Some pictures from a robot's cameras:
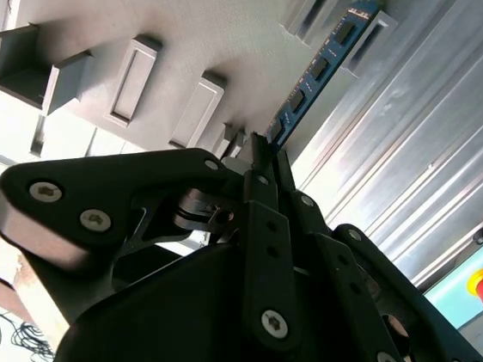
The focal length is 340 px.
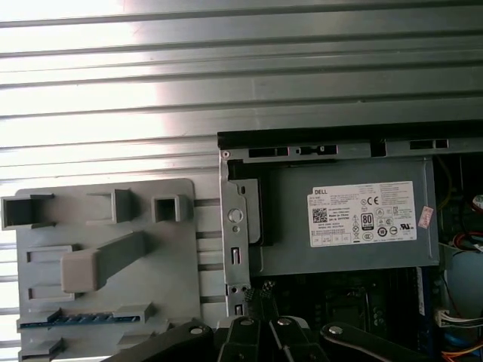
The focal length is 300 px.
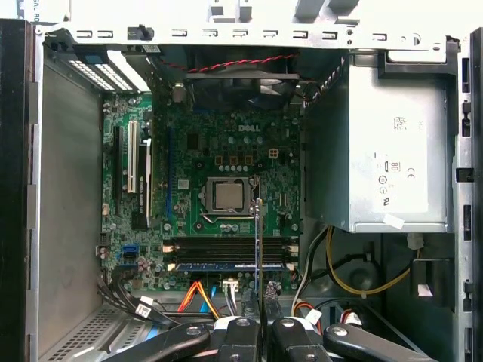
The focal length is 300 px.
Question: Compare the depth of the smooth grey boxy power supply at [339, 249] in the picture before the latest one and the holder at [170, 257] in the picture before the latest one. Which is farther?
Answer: holder

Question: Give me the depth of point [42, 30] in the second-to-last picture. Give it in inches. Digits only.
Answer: 14.8

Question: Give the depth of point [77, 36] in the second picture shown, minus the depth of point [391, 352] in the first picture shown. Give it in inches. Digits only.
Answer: 11.9

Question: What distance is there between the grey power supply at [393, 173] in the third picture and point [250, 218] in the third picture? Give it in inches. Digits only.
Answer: 7.1

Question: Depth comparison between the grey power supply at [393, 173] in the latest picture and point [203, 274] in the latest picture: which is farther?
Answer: point [203, 274] in the latest picture

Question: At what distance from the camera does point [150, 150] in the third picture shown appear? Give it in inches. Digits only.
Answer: 11.8

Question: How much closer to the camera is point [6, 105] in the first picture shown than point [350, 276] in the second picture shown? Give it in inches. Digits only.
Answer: 4.0

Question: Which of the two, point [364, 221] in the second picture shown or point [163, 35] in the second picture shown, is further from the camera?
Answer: point [163, 35] in the second picture shown

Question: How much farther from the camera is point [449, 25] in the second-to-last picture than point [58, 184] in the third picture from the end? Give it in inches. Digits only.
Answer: 11.7

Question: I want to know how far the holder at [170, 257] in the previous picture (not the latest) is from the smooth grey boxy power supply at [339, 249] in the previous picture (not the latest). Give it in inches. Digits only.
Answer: 8.6

